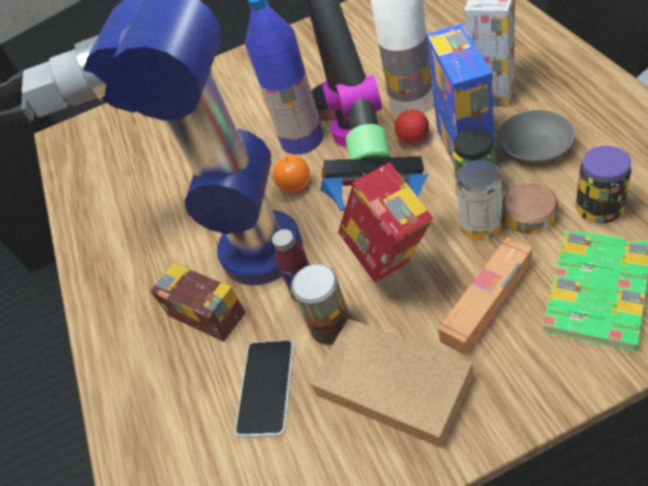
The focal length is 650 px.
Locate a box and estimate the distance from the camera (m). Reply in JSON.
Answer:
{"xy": [394, 381], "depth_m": 0.875}

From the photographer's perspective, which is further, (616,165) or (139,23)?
(616,165)

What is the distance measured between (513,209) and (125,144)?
835 mm

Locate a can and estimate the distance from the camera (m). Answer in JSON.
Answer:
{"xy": [479, 200], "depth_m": 0.961}

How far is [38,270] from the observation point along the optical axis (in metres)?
2.58

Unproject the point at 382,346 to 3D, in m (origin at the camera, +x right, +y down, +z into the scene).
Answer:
(0.082, 0.146, 0.913)

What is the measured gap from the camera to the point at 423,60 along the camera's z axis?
1.18m

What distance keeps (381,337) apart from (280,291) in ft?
0.70

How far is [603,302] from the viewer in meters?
0.90

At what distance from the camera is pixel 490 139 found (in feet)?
3.29

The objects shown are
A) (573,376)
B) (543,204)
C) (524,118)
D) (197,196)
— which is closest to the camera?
(573,376)

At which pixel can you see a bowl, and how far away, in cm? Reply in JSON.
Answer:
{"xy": [536, 136], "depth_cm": 115.2}

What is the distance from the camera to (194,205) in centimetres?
95.2

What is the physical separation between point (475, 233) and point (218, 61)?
0.82m

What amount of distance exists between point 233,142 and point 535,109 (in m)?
0.61

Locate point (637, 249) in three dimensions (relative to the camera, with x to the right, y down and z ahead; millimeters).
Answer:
(461, 9, 945)

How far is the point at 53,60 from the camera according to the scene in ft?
2.97

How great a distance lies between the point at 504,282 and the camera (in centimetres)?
93.6

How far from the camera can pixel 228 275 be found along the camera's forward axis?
109.8 cm

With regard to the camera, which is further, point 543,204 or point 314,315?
point 543,204
